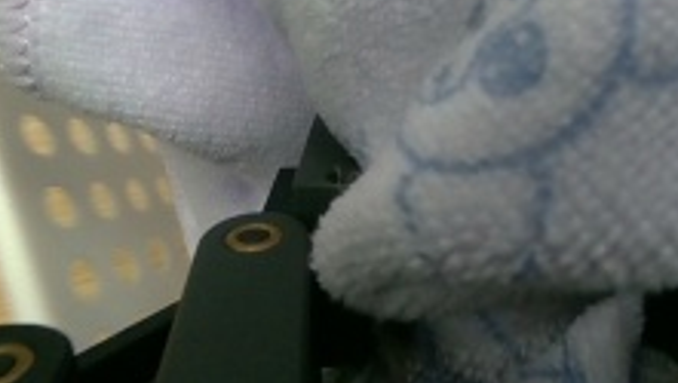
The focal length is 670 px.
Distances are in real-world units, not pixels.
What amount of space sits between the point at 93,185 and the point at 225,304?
3.68 inches

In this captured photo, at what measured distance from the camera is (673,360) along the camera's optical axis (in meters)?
0.078

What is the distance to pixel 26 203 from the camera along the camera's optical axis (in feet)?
0.426

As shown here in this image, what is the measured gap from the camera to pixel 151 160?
17.7 cm

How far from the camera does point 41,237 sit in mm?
130

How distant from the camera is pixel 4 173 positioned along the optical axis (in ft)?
0.416

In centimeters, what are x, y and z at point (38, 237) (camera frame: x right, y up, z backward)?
(-5.4, -0.8, -13.0)

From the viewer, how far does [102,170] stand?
15.6 cm

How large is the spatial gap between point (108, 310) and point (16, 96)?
0.046 metres

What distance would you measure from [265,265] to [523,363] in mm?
29

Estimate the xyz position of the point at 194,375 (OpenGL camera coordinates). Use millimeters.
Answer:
(-12, -15, -59)

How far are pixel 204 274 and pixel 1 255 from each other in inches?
2.78

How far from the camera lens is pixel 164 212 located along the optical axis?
17.5 cm

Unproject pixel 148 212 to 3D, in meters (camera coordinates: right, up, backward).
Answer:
(-0.045, -0.005, -0.169)

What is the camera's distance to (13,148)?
0.131 metres

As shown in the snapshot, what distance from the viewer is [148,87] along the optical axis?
102mm
